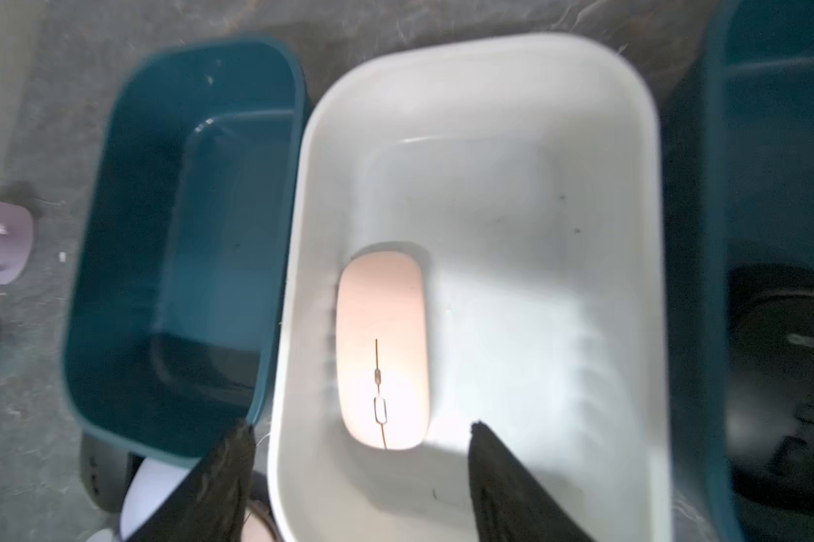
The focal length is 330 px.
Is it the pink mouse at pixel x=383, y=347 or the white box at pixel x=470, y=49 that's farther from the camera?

pink mouse

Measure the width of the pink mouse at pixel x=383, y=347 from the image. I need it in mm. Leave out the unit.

53

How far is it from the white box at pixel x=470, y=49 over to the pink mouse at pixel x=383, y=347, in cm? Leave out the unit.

14.7

